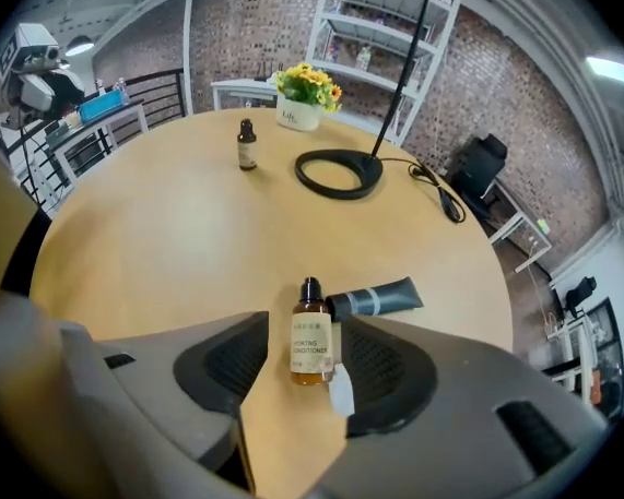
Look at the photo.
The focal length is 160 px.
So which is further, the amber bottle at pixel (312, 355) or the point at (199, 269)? The point at (199, 269).
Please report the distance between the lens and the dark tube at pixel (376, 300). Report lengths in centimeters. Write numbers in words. Fifteen centimetres.
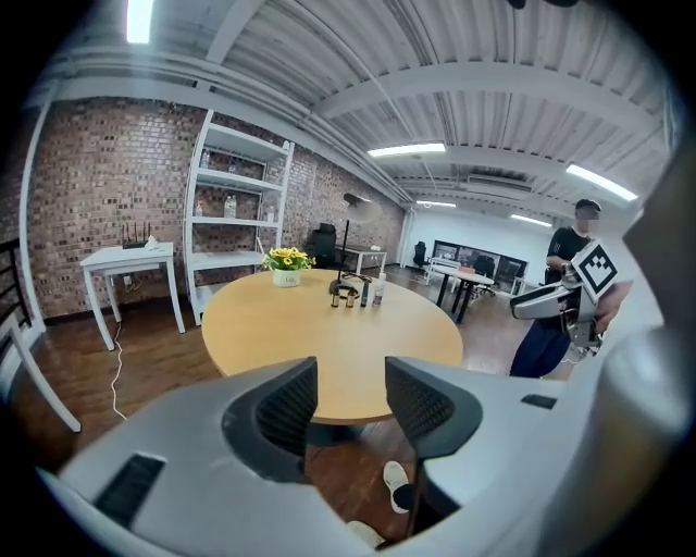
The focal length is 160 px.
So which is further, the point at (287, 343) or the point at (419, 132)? The point at (419, 132).
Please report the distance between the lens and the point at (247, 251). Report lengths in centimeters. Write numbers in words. Two hundred six centimetres.
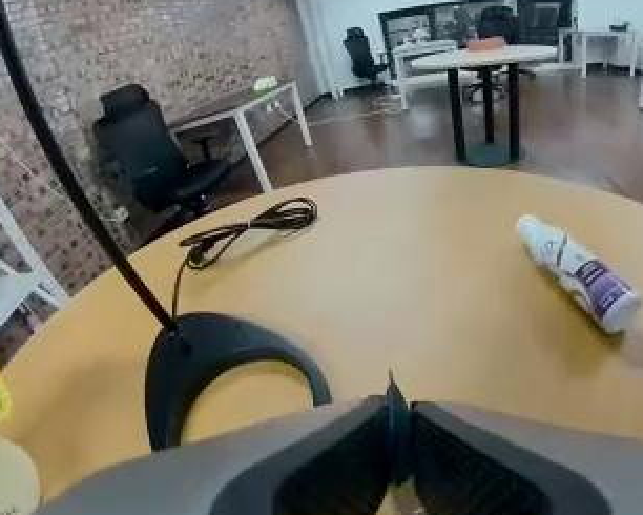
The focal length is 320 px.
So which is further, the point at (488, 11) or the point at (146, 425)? The point at (488, 11).
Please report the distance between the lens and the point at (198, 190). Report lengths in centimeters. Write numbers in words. One hundred ninety centimetres.
